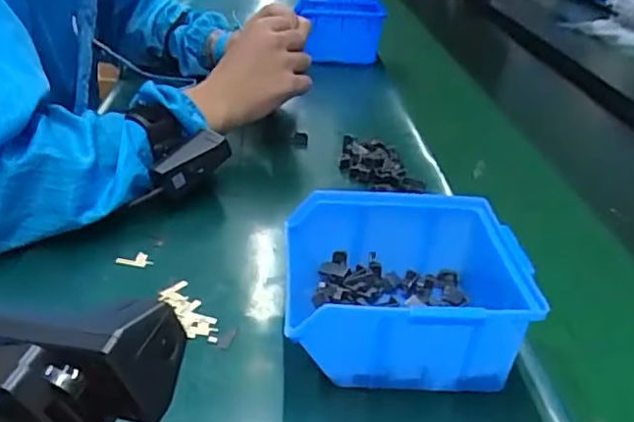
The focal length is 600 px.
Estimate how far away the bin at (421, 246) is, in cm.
36.4
